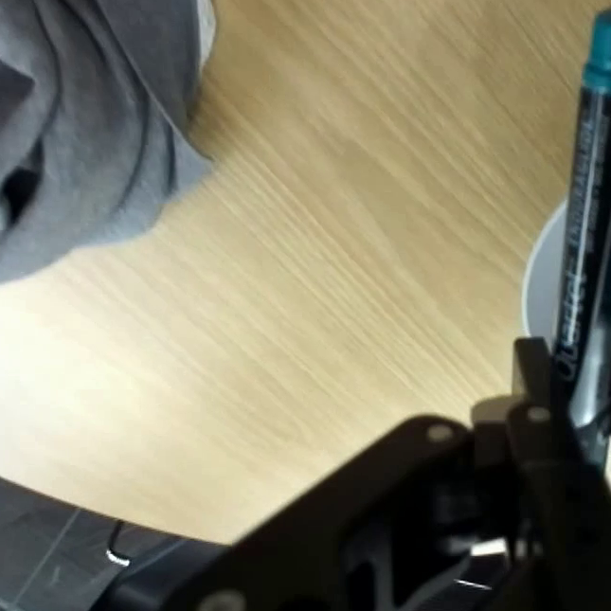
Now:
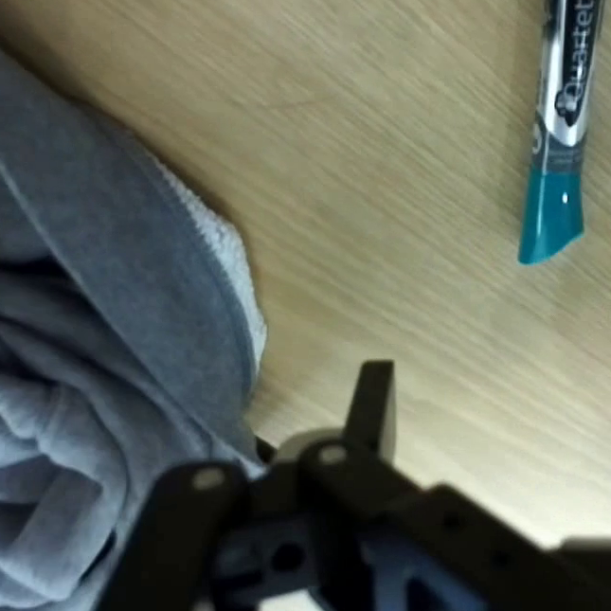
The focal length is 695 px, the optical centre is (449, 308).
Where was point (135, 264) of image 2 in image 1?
out of view
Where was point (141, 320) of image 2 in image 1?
out of view
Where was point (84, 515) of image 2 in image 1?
[14, 110]
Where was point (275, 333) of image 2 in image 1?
[223, 33]
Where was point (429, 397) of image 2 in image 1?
[356, 137]
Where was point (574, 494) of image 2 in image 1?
[478, 277]
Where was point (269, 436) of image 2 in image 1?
[208, 159]
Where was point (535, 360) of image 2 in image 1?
[454, 108]
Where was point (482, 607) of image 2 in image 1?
on the gripper
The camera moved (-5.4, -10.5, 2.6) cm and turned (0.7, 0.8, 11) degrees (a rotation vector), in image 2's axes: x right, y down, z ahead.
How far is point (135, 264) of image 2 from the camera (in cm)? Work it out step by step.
Match in image 1: out of view, so can't triangulate
Estimated depth ≈ 21.5 cm
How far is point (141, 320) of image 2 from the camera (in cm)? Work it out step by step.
Match in image 1: out of view, so can't triangulate
Estimated depth ≈ 22.0 cm
